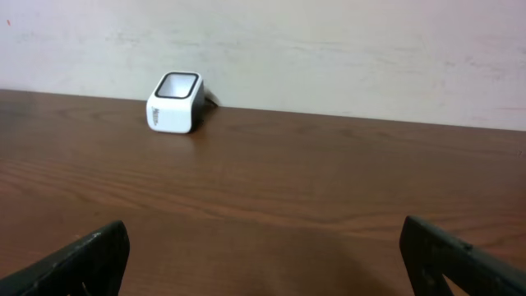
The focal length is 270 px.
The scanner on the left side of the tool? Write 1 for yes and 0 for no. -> 1
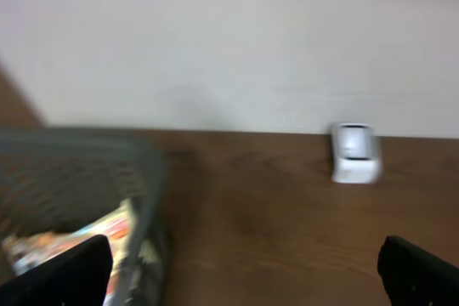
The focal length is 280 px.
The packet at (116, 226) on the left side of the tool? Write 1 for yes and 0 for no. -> 1
